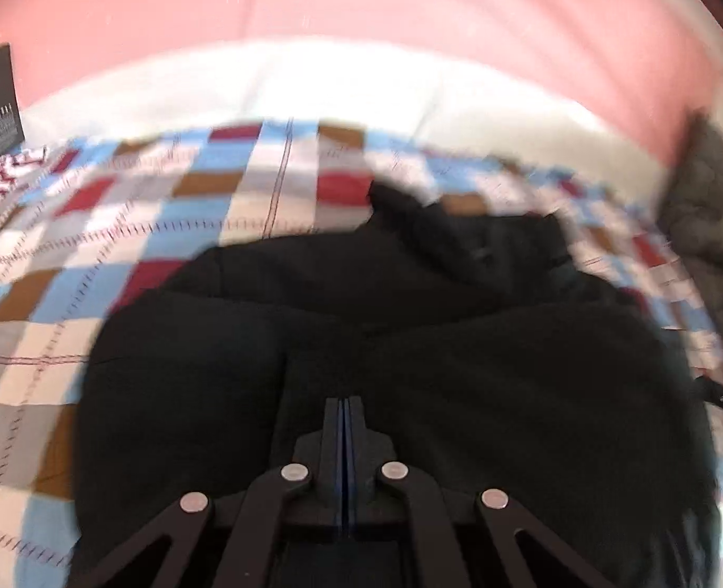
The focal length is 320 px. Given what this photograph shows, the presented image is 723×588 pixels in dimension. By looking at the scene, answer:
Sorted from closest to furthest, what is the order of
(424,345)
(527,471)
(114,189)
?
(527,471), (424,345), (114,189)

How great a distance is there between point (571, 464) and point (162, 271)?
1.025 feet

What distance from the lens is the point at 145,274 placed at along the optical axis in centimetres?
23.1

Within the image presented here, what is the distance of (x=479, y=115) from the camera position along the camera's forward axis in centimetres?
47.4

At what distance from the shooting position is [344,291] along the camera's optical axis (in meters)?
0.189

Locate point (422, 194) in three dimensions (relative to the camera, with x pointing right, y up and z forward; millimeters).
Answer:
(75, 120, 376)

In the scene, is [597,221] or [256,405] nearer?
[256,405]

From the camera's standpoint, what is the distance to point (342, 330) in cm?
16.4

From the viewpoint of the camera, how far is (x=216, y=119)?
42.9cm

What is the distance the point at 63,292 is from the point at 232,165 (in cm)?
23.8

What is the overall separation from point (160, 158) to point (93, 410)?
357mm

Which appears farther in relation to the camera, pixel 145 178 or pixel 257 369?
pixel 145 178

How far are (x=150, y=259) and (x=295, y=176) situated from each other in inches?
7.38

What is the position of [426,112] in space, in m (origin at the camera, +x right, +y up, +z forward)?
(0.112, 0.301, 0.469)

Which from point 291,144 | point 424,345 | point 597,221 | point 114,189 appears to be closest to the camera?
point 424,345

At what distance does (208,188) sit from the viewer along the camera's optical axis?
31.1 centimetres

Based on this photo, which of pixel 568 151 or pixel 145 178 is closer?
pixel 145 178

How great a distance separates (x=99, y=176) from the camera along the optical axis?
297 millimetres

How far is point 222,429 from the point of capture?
117 millimetres

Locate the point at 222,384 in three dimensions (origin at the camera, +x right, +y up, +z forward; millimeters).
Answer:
(-60, -39, 128)

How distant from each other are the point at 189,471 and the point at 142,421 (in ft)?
0.098

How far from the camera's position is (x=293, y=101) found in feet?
1.430

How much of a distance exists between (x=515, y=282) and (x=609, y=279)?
0.293 meters
